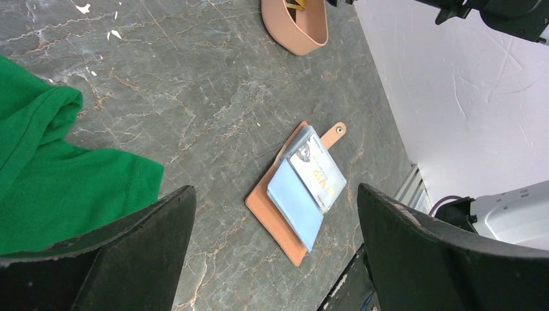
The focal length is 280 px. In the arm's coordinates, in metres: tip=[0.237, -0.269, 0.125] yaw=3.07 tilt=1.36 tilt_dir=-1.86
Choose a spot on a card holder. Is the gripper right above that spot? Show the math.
Card holder: at (259, 204)
Where the gripper would land: (173, 218)
Gap right in the image ≈ 0.088 m
Gap up in the image ≈ 0.025 m
Image right, in the arm's axes = (cos(yaw), sin(yaw)) = (cos(3.07), sin(3.07)) = (-0.997, 0.072)
Image up, in the arm's axes = (-sin(yaw), cos(yaw)) = (-0.072, -0.997)
Move = gap right · image right + gap up · image up = 0.088 · (-0.997, 0.072) + 0.025 · (-0.072, -0.997) = (-0.090, -0.019) m
Goal = tip + move = (0.237, -0.269) + (-0.090, -0.019) = (0.147, -0.288) m
Length of the move = √((-0.090)² + (-0.019)²) = 0.092 m
Lined up (within 0.02 m)? 0.092 ≥ 0.02, so no
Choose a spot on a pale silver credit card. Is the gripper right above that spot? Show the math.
Pale silver credit card: at (311, 161)
Where the gripper would land: (173, 218)
Gap right in the image ≈ 0.156 m
Gap up in the image ≈ 0.086 m
Image right, in the arm's axes = (cos(yaw), sin(yaw)) = (cos(3.07), sin(3.07)) = (-0.997, 0.072)
Image up, in the arm's axes = (-sin(yaw), cos(yaw)) = (-0.072, -0.997)
Move = gap right · image right + gap up · image up = 0.156 · (-0.997, 0.072) + 0.086 · (-0.072, -0.997) = (-0.162, -0.075) m
Goal = tip + move = (0.237, -0.269) + (-0.162, -0.075) = (0.075, -0.344) m
Length of the move = √((-0.162)² + (-0.075)²) = 0.179 m
Lined up (within 0.02 m)? 0.179 ≥ 0.02, so no
